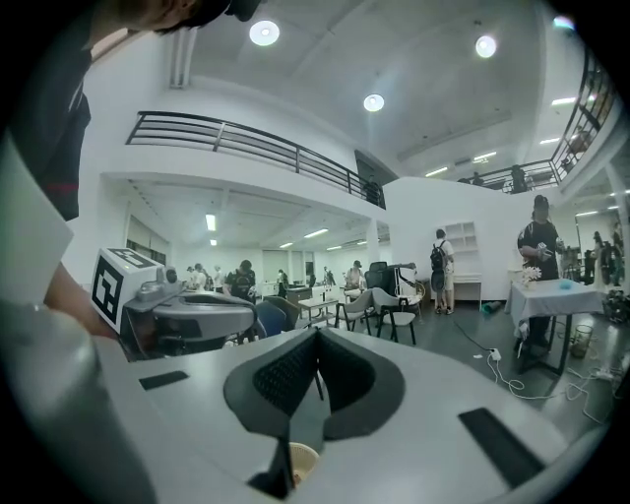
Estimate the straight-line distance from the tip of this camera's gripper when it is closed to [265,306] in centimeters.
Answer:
131.4

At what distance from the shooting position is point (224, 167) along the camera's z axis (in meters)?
1.849

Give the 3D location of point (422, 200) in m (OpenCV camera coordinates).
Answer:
(2.957, -1.470, 3.547)

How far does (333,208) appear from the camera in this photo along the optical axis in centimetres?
322.1

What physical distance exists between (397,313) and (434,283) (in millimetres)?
1575

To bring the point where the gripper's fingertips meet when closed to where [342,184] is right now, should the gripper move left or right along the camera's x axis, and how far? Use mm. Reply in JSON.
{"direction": "right", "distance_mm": 639}

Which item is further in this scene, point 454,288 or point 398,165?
point 398,165

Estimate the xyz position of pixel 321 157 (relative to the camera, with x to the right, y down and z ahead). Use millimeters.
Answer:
(83, -2304, 3255)

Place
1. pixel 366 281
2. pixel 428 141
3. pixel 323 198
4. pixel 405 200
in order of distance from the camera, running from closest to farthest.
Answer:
pixel 366 281
pixel 323 198
pixel 405 200
pixel 428 141

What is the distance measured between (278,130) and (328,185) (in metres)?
1.781

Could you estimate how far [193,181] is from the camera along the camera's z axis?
172.5cm

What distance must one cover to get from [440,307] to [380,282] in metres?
1.680

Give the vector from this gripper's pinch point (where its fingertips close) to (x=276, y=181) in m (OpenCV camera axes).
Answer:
(-0.713, -1.270, 2.248)

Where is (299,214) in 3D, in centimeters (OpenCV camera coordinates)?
(-50.7, -106.2, 401.9)

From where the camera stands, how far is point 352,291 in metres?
3.641

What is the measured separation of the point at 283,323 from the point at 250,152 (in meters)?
2.843

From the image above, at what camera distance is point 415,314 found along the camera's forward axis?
104.80 inches

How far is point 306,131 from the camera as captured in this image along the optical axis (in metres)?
3.292

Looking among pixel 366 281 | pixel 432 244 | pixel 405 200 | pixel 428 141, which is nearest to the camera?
pixel 366 281

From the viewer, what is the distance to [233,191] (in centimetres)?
257.3

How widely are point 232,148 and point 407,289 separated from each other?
4.376 meters

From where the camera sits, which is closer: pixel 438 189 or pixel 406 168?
pixel 438 189

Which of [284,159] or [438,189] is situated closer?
[284,159]

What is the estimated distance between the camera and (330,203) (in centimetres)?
306.7

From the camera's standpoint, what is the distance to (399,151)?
5.300 metres

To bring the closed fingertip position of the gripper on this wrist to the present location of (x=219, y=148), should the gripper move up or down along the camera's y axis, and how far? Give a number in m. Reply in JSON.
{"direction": "up", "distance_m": 1.871}

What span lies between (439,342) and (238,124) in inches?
189.84
